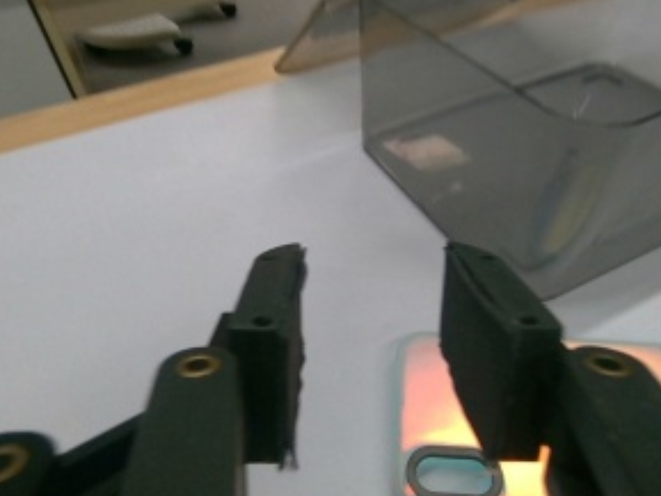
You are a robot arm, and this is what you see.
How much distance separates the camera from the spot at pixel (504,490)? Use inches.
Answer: About 6.7 in.
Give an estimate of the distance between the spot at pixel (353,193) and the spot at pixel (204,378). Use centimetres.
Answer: About 23.6 cm.
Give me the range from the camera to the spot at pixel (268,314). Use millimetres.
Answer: About 79 mm.
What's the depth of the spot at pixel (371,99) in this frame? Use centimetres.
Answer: About 28.6 cm.
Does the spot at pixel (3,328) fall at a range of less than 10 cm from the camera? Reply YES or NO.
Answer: NO.
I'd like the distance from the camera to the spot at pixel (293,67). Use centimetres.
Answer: About 39.3 cm.
